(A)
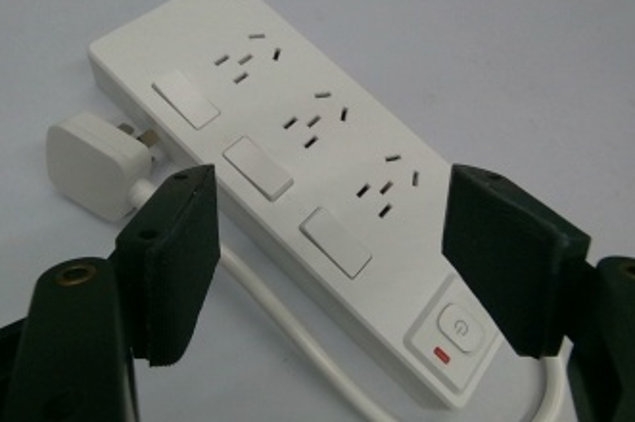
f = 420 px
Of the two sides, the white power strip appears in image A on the left.
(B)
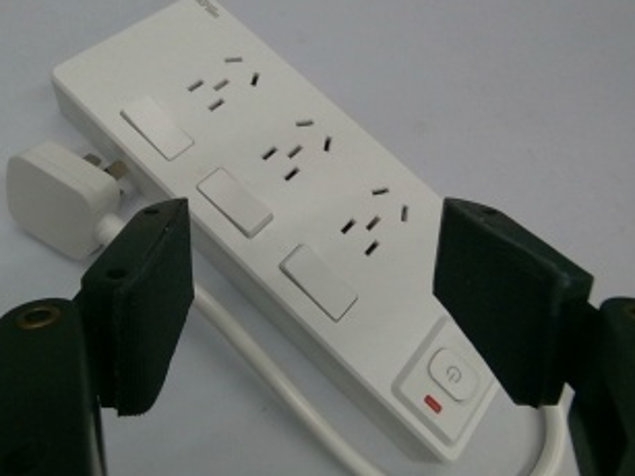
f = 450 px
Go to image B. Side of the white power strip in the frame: left.
